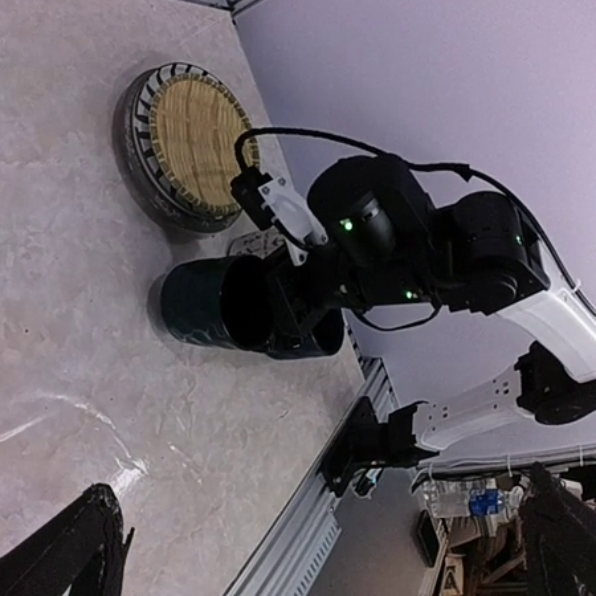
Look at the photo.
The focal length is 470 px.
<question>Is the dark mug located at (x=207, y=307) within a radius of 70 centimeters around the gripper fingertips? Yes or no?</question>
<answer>yes</answer>
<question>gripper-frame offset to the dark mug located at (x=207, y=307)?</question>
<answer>left: 9.2 centimeters, down: 10.9 centimeters and forward: 28.4 centimeters</answer>
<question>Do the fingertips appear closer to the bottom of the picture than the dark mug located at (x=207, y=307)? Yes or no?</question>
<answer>yes</answer>
